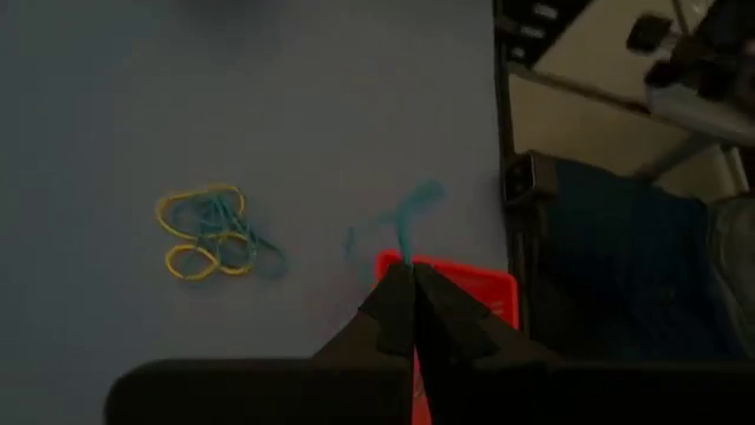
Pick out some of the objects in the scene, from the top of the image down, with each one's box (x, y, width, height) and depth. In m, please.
- yellow string: [155, 184, 99, 97], 0.302 m
- red plastic basket: [375, 250, 144, 175], 0.303 m

